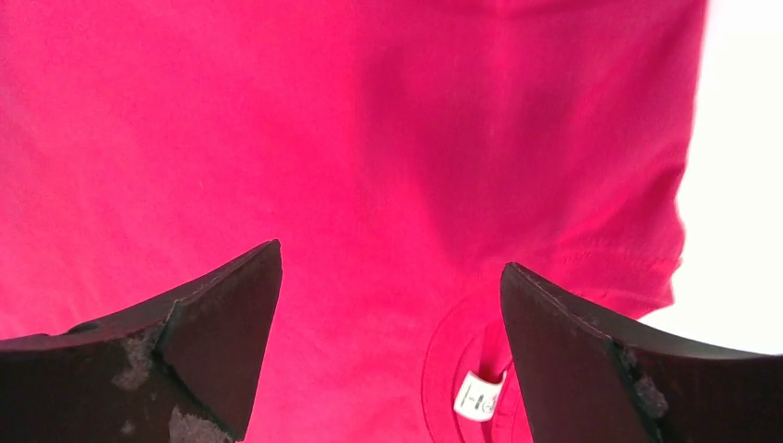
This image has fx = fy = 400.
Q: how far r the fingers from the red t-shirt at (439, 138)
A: 74 millimetres
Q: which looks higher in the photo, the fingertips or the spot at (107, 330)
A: the fingertips
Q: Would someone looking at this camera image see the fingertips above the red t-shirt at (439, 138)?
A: no
